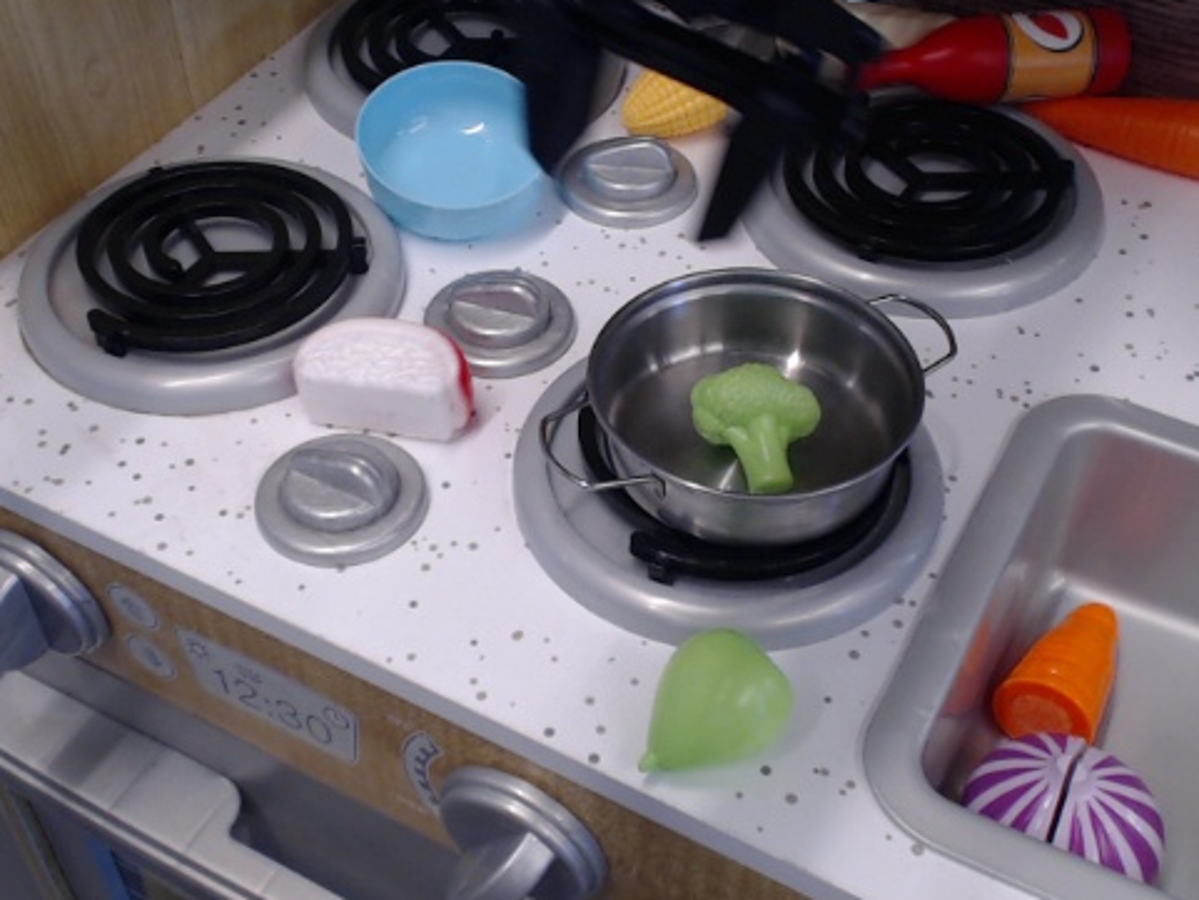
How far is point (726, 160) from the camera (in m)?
0.383
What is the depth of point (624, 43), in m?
0.386
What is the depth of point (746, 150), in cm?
37.9
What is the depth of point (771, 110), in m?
0.369
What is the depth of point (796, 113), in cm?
37.3
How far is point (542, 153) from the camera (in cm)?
40.9
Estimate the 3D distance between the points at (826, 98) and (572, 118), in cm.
7.7
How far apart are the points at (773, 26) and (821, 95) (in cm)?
2.5
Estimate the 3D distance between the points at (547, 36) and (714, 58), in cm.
4.3
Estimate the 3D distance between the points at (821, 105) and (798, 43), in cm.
1.9
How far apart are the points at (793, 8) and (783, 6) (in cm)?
0.3
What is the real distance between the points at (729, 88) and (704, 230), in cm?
3.9
